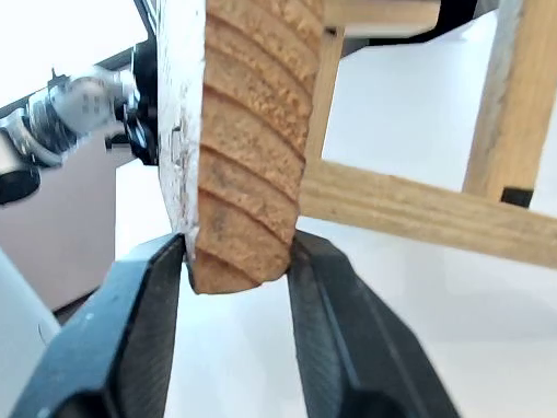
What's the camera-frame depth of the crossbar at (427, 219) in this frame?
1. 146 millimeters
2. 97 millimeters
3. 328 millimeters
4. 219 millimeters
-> 1. 146 millimeters
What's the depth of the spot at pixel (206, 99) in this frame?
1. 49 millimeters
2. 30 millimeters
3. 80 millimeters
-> 3. 80 millimeters
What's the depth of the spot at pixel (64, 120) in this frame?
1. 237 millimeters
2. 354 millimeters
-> 2. 354 millimeters
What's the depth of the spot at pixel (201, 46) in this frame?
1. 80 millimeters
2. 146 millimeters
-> 1. 80 millimeters
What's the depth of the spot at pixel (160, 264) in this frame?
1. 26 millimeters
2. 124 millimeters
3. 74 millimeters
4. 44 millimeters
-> 3. 74 millimeters
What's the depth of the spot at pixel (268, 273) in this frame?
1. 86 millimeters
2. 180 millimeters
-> 1. 86 millimeters
